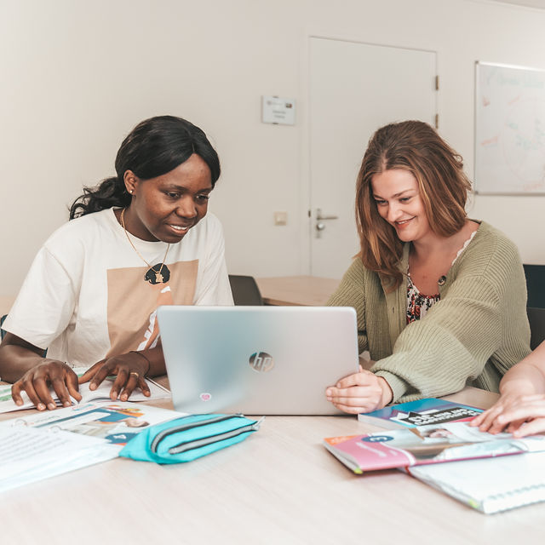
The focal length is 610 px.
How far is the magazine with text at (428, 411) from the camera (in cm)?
97.2
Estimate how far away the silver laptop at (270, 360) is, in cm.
96.7
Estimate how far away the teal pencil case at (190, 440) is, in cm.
85.9
